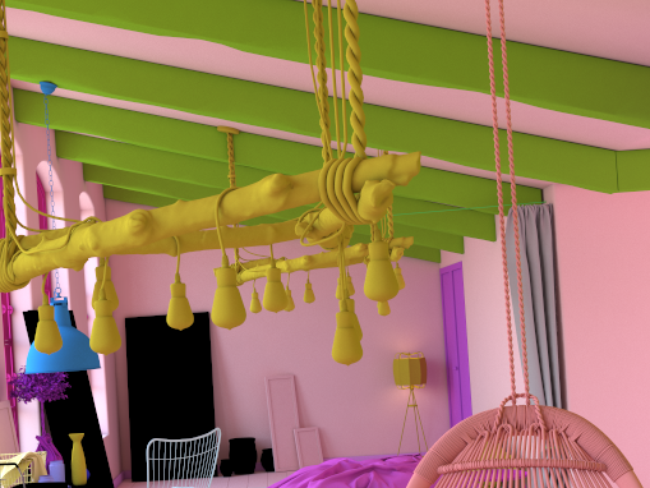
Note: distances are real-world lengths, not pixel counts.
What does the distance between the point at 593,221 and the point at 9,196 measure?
641cm

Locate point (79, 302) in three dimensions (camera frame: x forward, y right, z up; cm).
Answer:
(1252, -275, -65)

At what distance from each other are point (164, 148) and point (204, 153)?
362mm

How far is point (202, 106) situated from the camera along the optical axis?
7.77 m

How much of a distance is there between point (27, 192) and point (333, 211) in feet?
24.1

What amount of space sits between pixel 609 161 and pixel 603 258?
1841 millimetres

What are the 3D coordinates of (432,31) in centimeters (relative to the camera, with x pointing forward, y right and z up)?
(582, 53, 106)

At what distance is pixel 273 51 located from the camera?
5.80 m

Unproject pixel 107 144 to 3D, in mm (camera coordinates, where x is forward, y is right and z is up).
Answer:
(11740, -2260, 1032)

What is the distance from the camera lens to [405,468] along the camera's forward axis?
11154 millimetres

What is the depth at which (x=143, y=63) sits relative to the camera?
7.77m

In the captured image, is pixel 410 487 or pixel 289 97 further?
pixel 289 97

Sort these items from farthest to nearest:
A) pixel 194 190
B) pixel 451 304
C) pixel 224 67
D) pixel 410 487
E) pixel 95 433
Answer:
pixel 451 304, pixel 194 190, pixel 95 433, pixel 224 67, pixel 410 487

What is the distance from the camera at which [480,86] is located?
19.1ft

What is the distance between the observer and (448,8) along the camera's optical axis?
5506 mm

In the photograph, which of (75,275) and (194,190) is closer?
(75,275)

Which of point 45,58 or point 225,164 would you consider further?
point 225,164

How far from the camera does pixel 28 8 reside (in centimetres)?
580

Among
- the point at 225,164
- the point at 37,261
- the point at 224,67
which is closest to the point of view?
the point at 37,261

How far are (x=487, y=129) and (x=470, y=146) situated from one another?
158mm

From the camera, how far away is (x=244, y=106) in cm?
779

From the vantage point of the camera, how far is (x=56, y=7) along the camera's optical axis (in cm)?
572

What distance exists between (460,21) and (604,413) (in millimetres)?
4813
